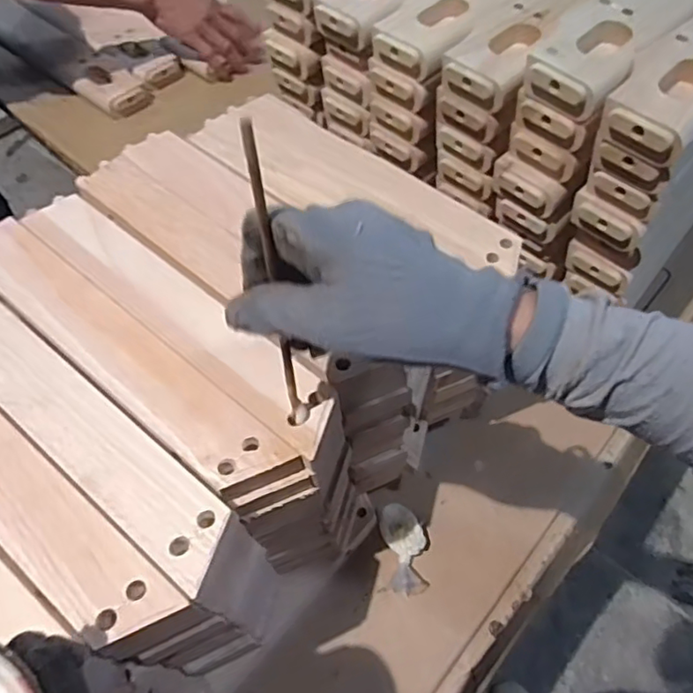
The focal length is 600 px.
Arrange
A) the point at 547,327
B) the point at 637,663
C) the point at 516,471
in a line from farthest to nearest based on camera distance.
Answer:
1. the point at 637,663
2. the point at 516,471
3. the point at 547,327

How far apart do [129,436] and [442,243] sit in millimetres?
248

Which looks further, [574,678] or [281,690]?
[574,678]

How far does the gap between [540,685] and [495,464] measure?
2.642ft

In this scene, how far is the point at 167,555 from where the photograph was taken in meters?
0.325

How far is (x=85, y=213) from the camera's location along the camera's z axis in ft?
1.543

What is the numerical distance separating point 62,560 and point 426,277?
0.790ft

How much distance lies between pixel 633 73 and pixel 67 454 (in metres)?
0.460

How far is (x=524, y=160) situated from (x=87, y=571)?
43.0 cm

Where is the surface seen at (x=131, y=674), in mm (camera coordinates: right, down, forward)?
(-123, 193, 369)

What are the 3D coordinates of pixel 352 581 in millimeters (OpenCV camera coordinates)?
(8, 206, 527)

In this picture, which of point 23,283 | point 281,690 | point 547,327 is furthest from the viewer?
point 281,690

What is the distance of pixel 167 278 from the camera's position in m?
0.431

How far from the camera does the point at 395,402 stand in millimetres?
418

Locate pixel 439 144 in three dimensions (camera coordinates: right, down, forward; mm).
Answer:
(90, -192, 558)

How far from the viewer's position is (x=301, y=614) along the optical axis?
0.511 metres

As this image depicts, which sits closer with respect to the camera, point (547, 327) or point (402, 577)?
point (547, 327)

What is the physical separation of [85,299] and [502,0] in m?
0.444

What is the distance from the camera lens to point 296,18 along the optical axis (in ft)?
1.949

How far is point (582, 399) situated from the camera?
0.810ft

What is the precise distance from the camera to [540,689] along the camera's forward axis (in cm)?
113.1

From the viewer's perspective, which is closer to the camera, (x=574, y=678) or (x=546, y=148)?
(x=546, y=148)

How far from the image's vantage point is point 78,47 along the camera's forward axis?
3.170 feet
